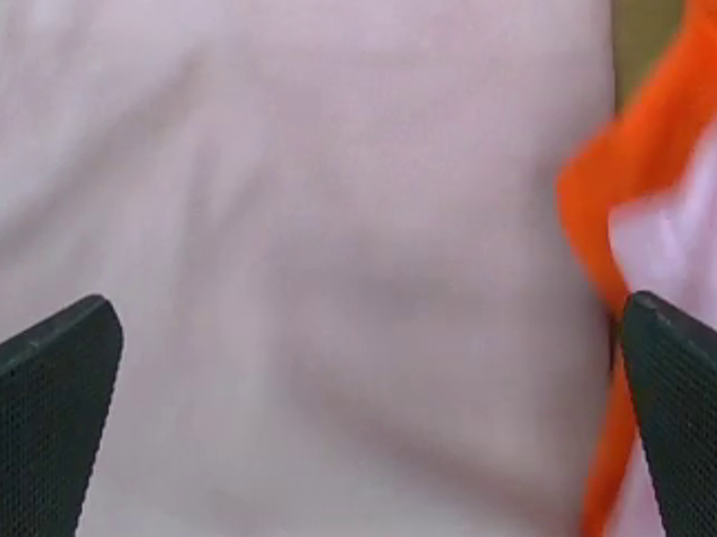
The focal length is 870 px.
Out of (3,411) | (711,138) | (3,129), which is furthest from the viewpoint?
(3,129)

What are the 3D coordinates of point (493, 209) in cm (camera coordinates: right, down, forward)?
(3.6, -1.6, 22.7)

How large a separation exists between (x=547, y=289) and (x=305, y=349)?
0.213ft

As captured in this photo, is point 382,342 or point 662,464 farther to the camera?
point 382,342

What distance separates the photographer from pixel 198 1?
0.220 m

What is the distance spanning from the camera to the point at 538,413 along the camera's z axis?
231 mm

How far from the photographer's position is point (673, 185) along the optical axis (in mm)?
178

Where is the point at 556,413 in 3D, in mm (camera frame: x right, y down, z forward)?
(52, 38, 231)

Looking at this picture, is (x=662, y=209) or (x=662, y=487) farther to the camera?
(x=662, y=209)

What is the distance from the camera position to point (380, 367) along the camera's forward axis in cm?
22.8

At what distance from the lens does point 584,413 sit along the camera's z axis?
0.759 ft

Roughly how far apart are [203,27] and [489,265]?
3.77 inches

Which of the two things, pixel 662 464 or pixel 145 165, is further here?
pixel 145 165

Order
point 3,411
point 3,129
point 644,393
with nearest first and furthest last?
point 3,411
point 644,393
point 3,129

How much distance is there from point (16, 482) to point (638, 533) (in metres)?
0.129

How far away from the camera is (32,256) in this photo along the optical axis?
0.222 meters

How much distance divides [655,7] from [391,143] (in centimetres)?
8.0

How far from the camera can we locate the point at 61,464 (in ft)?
0.422

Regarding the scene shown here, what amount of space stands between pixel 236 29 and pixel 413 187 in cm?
6.1

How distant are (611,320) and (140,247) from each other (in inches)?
4.87

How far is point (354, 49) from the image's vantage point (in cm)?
22.2

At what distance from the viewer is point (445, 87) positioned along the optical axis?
22.4 cm

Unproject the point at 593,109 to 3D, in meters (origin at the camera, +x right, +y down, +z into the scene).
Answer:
(0.062, -0.042, 0.226)
